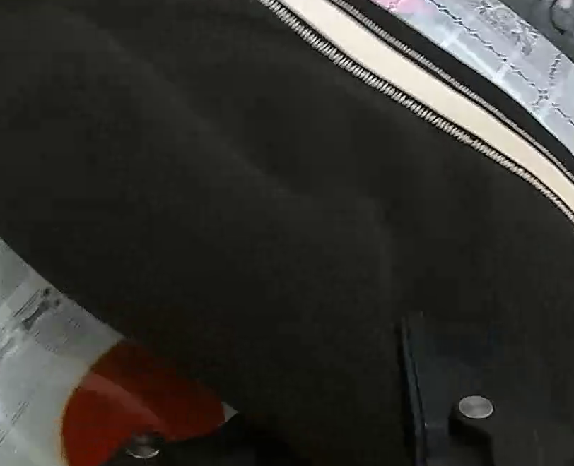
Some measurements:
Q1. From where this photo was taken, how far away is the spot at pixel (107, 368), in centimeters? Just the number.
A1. 10.1

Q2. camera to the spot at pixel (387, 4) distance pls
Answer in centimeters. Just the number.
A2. 25.4

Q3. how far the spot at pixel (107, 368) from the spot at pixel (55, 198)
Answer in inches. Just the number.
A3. 1.7

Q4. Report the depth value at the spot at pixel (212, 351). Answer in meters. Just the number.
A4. 0.095

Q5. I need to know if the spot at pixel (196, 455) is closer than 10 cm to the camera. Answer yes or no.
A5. Yes.

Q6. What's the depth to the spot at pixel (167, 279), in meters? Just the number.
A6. 0.097

